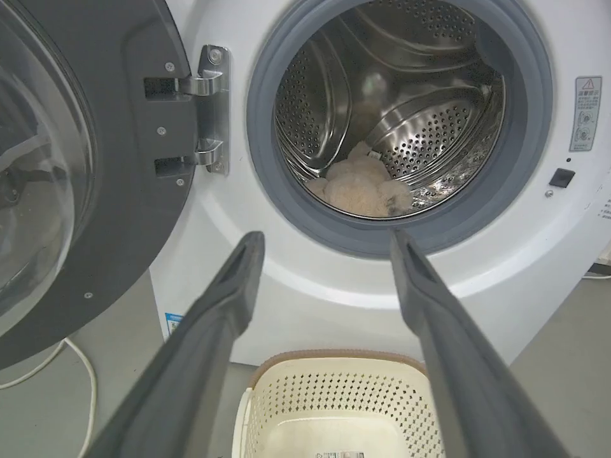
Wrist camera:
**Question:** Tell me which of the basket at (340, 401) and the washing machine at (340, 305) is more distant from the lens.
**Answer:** The basket.

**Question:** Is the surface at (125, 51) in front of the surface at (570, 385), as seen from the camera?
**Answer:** Yes.

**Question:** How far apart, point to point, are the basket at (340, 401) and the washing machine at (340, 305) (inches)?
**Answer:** Approximately 8.0 in.

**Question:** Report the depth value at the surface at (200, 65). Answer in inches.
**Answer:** Approximately 12.9 in.

